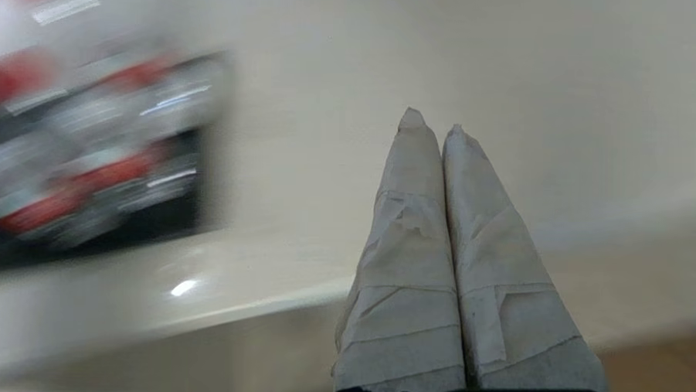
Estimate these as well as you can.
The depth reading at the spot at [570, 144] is 0.492 m.
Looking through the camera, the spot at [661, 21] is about 0.521 m away.
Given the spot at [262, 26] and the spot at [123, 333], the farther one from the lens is the spot at [262, 26].
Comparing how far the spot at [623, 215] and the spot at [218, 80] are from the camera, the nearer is the spot at [623, 215].
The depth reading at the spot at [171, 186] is 0.580 m.
